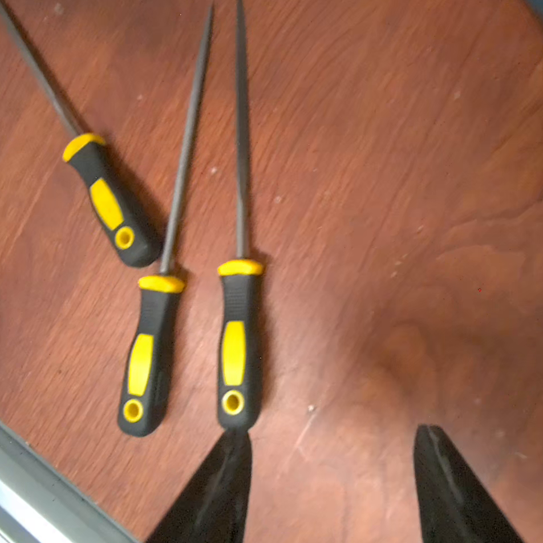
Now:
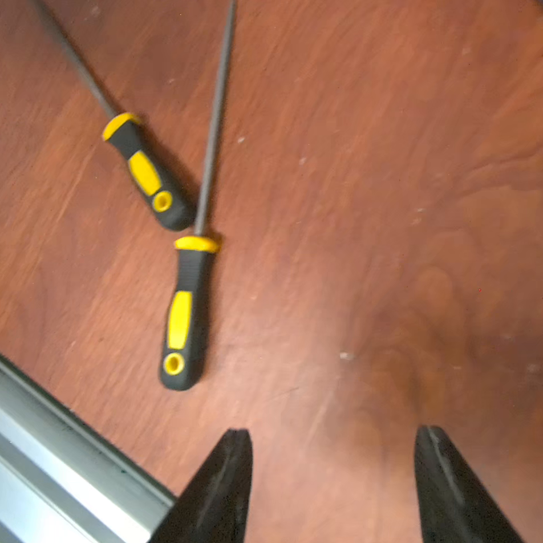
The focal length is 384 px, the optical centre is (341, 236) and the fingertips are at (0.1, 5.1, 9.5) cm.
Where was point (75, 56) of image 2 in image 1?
[34, 60]
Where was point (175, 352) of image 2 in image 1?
[134, 398]
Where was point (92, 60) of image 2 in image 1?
[53, 66]
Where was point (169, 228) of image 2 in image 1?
[131, 265]
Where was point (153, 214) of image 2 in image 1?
[115, 250]
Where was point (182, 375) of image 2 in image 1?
[141, 423]
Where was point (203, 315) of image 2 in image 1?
[166, 358]
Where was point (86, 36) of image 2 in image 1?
[47, 38]
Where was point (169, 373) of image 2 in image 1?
[128, 420]
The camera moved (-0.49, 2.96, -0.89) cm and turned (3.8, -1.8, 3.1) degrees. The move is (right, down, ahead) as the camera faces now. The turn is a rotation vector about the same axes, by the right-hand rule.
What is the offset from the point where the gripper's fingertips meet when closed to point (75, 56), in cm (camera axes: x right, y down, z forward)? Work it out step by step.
Same point in image 1: (34, 60)
Lens distortion: small
With the camera's turn undone = (34, 60) rotated by (-3.8, 1.8, -3.1) degrees = (53, 109)
Shift in y = 109 - 56 = 53 px
Pixels from centre = 109 - 236 = -127 px
Depth = (focal length · move down - pixels from centre · move ahead) / shift = (384 · 2.96 - (-127) · (-0.89)) / 53 = (1136.64 - 113.03) / 53 = 1023.61 / 53 = 19.3 cm
Right of the camera ≈ -13.4 cm
Down from the camera ≈ -8.5 cm
Offset = (right, down, depth) - fingertips = (-13.4, -8.5, 19.3) - (0.1, 5.1, 9.5) = (-13.5, -13.6, 9.8) cm
Between the fingers? no
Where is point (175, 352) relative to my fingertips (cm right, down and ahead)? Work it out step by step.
Same point in image 1: (134, 398)
Lens distortion: small
With the camera's turn undone = (134, 398) rotated by (-3.8, 1.8, -3.1) degrees = (153, 437)
Shift in y = 437 - 352 = 85 px
Pixels from centre = 437 - 236 = 201 px
Depth = (focal length · move down - pixels from centre · move ahead) / shift = (384 · 2.96 - 201 · (-0.89)) / 85 = (1136.64 - (-178.89)) / 85 = 1315.53 / 85 = 15.5 cm
Right of the camera ≈ -6.7 cm
Down from the camera ≈ 4.3 cm
Offset = (right, down, depth) - fingertips = (-6.7, 4.3, 15.5) - (0.1, 5.1, 9.5) = (-6.8, -0.8, 6.0) cm
Between the fingers? no
